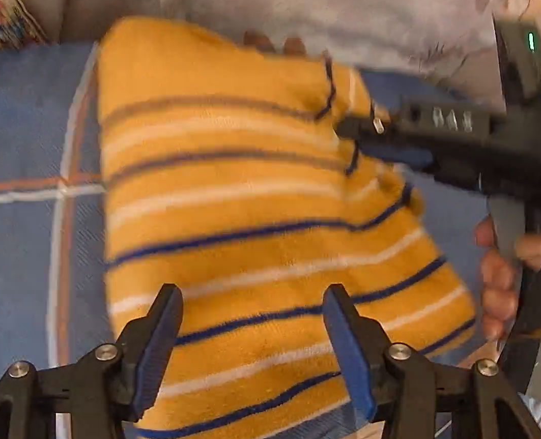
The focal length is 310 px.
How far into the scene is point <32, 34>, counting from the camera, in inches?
8.4 in.
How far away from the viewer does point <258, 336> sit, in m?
0.128 m.
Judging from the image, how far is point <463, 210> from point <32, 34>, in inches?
19.3 in.
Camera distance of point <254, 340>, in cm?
12.7 cm.
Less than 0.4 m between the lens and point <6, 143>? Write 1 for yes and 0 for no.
1
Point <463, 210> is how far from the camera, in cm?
28.0 cm.
